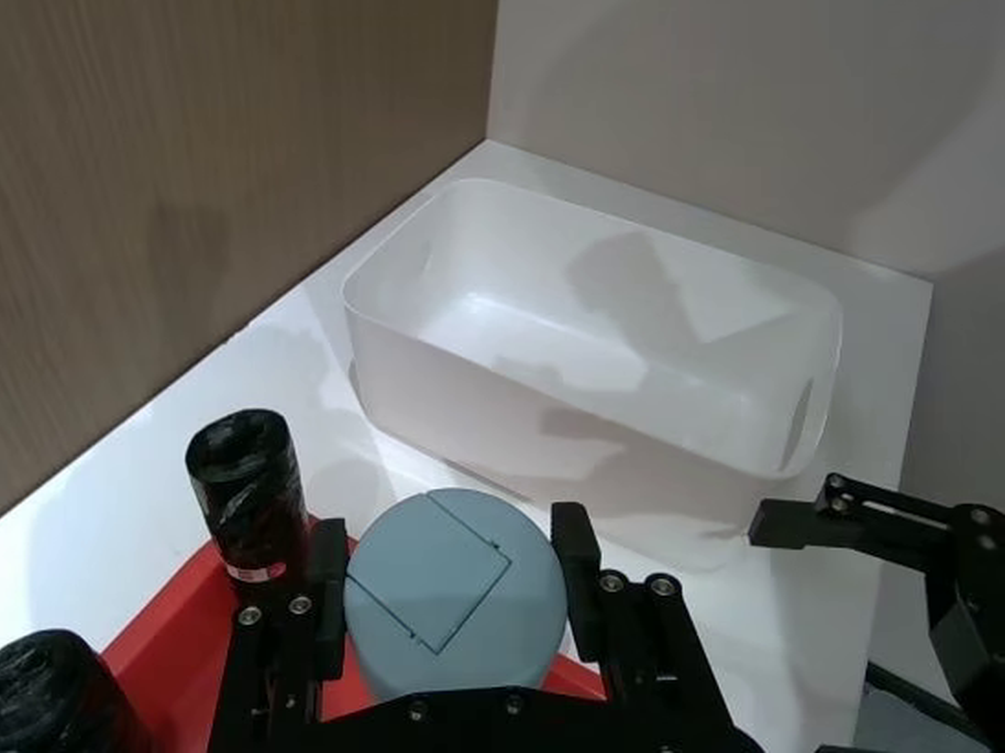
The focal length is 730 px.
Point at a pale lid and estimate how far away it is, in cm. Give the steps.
Location: (453, 594)
Edges: (343, 601), (562, 580)
Size in pixels = √((562 − 343)² + (601 − 580)²) = 220 px
True size ≈ 4.9 cm
Distance = focal length × true size ÷ size in pixels = 730 × 4.9 ÷ 220 = 16.3 cm
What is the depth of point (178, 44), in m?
0.45
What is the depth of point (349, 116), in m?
0.64
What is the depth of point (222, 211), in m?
0.55
